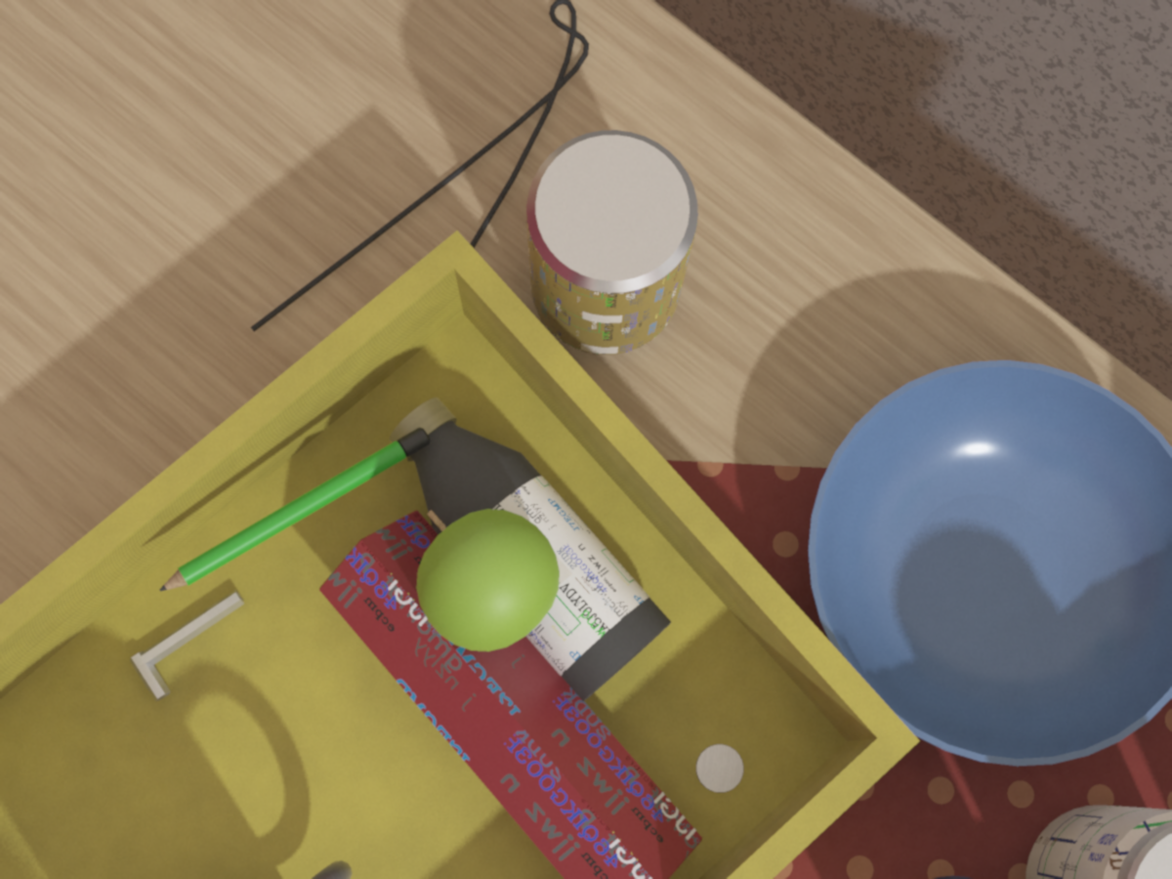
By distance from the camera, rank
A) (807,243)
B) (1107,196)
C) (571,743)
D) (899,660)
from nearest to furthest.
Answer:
1. (571,743)
2. (899,660)
3. (807,243)
4. (1107,196)

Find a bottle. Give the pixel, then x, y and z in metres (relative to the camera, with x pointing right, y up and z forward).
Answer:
(590, 578), at (0.002, -0.061, 0.690)

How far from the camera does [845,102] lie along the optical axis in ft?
3.989

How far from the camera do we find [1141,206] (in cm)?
104.4

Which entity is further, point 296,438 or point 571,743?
point 296,438

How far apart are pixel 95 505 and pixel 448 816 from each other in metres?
0.225

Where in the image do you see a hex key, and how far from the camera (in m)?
(177, 641), 0.726 m

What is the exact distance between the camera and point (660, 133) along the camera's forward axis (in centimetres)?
79.3

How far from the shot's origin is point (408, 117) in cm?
79.3

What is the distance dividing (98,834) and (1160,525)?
0.510 metres

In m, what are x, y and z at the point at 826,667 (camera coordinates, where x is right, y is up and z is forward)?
(0.102, -0.097, 0.664)

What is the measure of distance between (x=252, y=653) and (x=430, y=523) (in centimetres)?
10.3

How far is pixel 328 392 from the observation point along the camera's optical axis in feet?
2.334

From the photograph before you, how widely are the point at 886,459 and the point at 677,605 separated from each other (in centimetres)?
12.1

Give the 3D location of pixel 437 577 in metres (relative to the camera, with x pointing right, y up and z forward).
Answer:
(-0.061, -0.057, 0.640)

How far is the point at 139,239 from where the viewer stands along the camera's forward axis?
0.777 meters

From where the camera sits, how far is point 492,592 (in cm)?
63.3

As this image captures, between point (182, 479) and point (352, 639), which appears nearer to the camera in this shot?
point (182, 479)

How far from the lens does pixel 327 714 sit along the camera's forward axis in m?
0.727
